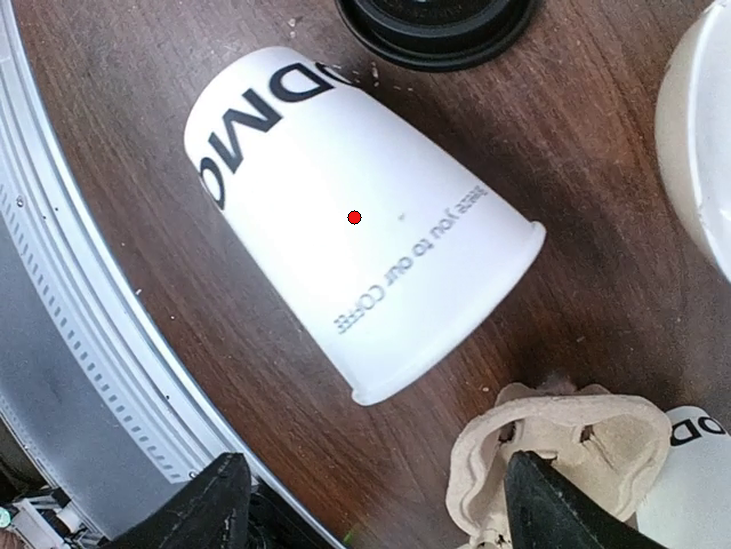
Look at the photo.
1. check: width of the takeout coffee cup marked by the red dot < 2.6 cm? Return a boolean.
False
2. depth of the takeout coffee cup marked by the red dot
9.8 cm.
